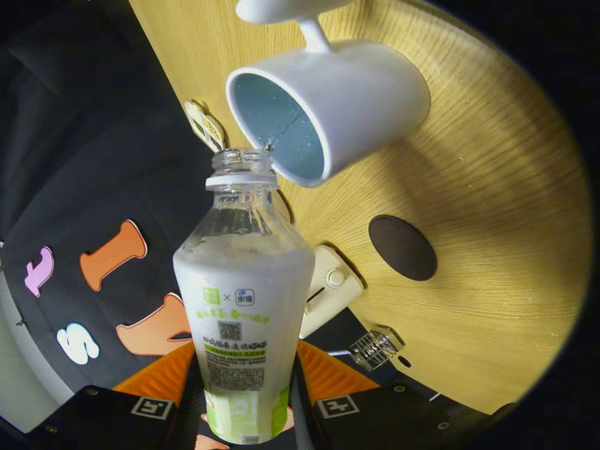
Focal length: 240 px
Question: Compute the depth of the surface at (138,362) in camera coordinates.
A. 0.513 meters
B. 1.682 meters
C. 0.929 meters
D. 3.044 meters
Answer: A

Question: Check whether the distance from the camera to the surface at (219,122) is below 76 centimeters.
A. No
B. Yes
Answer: B

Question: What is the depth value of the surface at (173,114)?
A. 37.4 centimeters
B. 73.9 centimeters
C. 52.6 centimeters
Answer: B

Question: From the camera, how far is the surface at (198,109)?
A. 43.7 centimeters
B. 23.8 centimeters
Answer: A

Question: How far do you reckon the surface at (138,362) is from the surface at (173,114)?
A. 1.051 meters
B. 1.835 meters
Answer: A

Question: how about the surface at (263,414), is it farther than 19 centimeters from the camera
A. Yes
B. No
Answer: B

